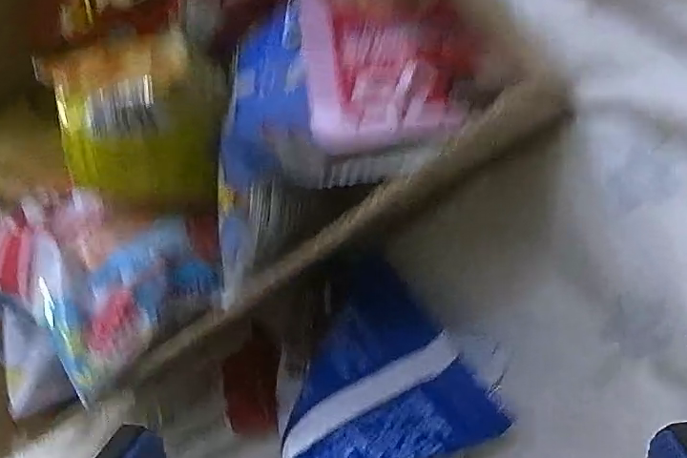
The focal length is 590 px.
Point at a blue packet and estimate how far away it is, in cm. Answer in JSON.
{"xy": [389, 401], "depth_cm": 17.0}
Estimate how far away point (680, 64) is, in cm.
16.4
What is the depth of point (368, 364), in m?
0.178
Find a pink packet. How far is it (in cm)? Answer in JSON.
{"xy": [389, 56], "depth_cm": 16.1}
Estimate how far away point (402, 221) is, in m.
0.216
